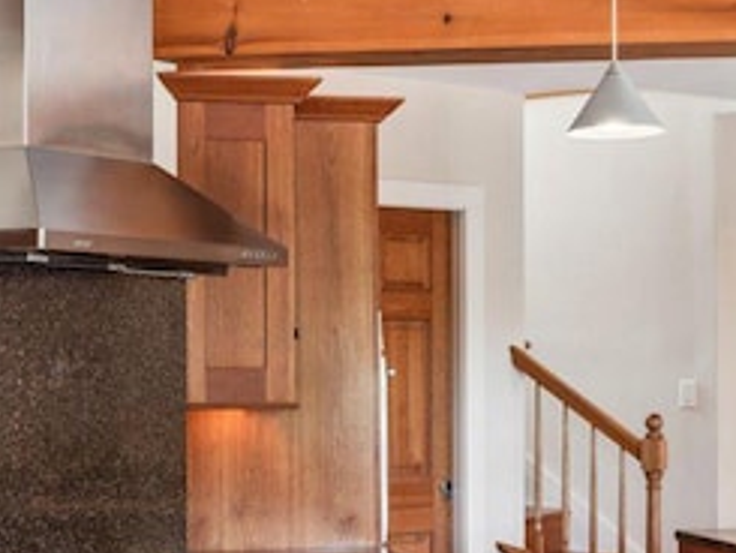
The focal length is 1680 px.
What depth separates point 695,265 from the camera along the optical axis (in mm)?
7728

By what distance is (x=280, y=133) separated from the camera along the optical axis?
491 centimetres

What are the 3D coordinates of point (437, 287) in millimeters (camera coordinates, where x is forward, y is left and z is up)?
(6741, -273, -43)

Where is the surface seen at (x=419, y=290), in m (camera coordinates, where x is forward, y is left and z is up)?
(6.71, -0.20, -0.06)

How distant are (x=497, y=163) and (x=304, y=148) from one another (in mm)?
1877

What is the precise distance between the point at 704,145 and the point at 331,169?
121 inches

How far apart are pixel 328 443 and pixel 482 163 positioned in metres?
1.99

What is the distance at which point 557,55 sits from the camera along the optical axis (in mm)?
4666

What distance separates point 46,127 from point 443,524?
10.9 ft

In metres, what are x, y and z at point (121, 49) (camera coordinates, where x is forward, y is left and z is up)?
(4.04, 0.59, 0.54)

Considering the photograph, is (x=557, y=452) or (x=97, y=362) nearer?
(x=97, y=362)

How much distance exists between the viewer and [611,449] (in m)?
7.73

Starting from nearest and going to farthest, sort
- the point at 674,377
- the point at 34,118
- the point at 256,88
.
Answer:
the point at 34,118, the point at 256,88, the point at 674,377

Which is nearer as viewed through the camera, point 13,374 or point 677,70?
point 13,374

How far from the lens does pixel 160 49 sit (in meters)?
4.53

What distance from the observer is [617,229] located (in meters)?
7.93

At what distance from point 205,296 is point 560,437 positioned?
3268mm

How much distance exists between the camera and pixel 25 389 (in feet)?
13.7

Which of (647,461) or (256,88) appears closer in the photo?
(256,88)

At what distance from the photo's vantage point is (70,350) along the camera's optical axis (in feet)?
14.2

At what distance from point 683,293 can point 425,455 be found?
1.75 metres

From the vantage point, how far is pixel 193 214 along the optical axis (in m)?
3.97

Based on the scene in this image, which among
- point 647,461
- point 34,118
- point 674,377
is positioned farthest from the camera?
point 674,377
